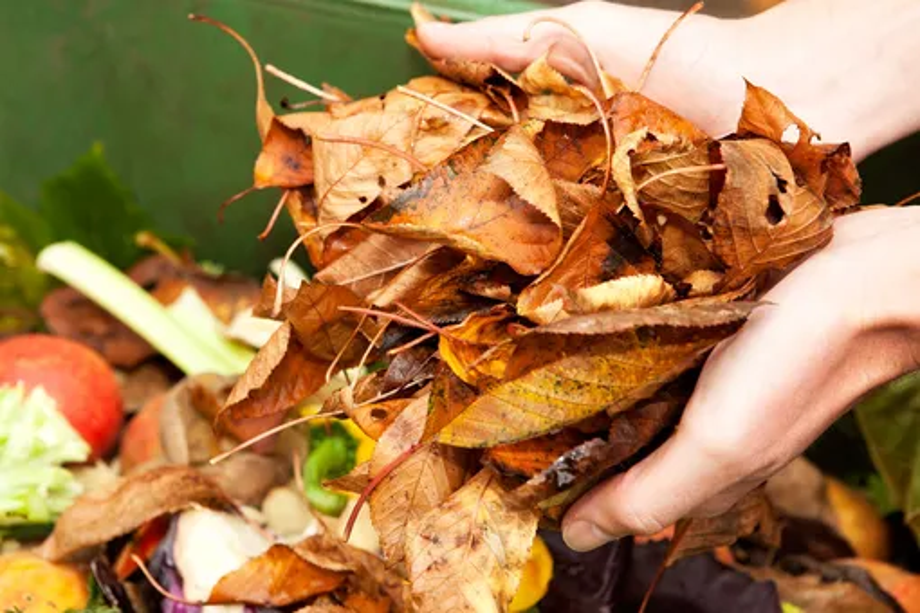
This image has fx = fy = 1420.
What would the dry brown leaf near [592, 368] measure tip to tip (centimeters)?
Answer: About 9.9 centimeters, I think.
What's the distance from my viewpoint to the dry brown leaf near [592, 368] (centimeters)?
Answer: 42.0 centimeters.
